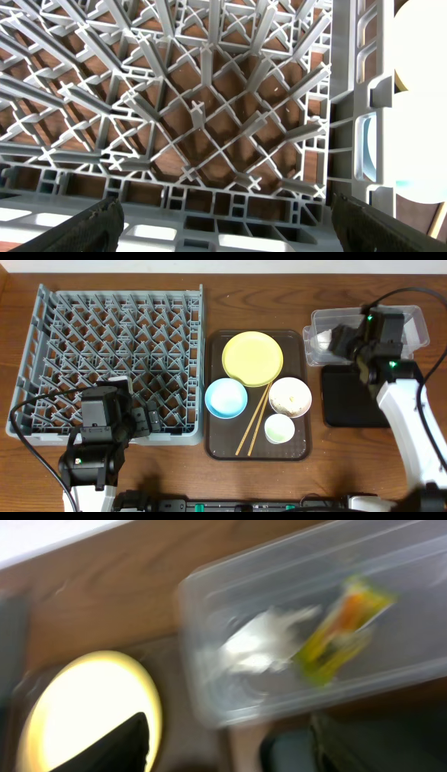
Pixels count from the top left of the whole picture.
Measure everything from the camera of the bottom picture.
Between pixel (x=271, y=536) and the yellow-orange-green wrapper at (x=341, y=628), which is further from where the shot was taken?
pixel (x=271, y=536)

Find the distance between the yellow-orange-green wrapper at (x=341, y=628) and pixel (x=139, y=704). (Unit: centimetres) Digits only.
24.4

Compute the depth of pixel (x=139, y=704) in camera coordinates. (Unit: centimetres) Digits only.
30.4

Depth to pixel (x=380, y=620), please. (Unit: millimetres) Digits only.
260

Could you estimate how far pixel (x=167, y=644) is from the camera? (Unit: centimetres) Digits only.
32.4

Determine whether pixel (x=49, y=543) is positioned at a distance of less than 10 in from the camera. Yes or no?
No.

